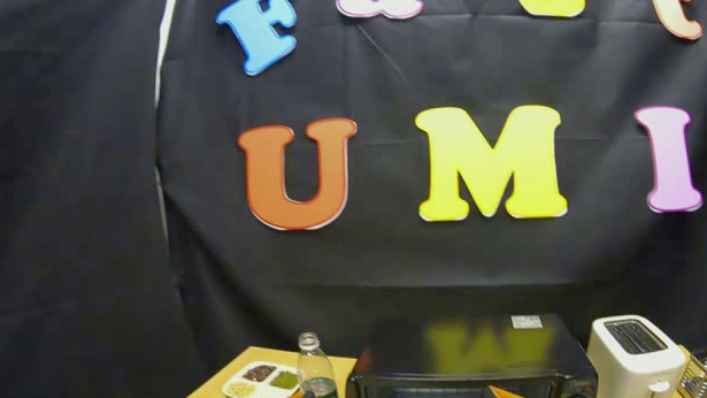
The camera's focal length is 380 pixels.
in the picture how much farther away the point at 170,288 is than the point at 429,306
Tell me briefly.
Close to 12.4 cm.
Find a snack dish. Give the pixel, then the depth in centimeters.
260,381, 64.8 cm
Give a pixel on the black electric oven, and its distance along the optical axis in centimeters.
466,381, 36.4 cm
